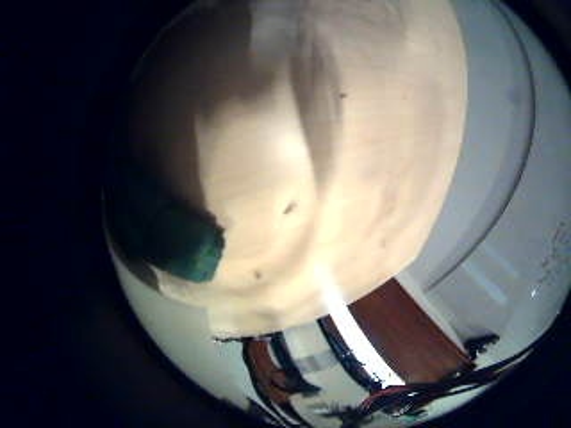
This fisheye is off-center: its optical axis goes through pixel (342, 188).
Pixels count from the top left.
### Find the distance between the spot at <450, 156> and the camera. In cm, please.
12.6 centimeters

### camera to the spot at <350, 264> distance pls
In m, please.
0.123 meters

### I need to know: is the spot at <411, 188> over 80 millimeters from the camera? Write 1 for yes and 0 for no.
1

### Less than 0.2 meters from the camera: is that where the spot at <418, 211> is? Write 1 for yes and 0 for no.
1

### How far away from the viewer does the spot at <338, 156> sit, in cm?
6.3 centimeters

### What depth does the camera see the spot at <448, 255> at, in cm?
70.7 centimeters

